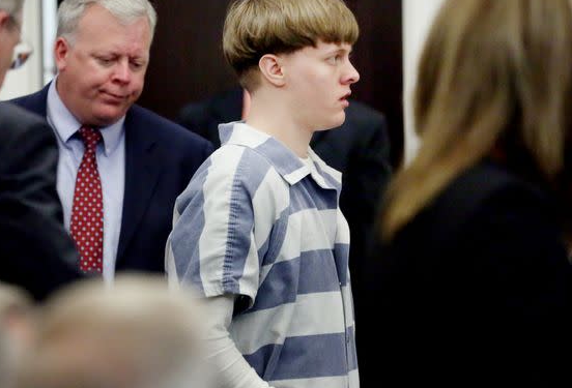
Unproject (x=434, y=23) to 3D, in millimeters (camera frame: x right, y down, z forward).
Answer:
(194, -224, 3483)

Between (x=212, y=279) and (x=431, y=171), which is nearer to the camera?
(x=431, y=171)

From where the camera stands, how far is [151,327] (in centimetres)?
223

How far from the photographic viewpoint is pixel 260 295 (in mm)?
5244

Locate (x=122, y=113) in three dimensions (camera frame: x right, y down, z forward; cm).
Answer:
(-41, -20, 668)

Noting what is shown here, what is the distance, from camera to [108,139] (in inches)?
261

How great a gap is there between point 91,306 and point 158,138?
4.45m

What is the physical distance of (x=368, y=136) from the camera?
28.4 ft

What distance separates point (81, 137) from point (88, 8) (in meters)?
0.36

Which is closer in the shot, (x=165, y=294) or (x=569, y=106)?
(x=165, y=294)

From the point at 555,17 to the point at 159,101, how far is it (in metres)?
6.81

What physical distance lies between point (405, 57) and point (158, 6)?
0.95 m

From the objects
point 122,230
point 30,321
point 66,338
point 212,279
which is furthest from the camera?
point 122,230

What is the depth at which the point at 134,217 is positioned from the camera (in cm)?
635

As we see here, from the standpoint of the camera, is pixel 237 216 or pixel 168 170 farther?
pixel 168 170

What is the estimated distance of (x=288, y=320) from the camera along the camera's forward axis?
5.22 m

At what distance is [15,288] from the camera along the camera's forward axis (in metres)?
4.32

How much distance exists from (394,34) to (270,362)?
4.84 metres

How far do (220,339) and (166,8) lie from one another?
504 cm

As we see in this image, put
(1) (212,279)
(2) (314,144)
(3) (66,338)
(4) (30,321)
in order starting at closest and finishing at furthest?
(3) (66,338), (4) (30,321), (1) (212,279), (2) (314,144)

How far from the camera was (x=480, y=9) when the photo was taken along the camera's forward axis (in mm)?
3371

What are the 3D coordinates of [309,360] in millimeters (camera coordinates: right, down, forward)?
(46, 329, 5240)

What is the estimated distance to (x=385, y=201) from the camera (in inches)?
140
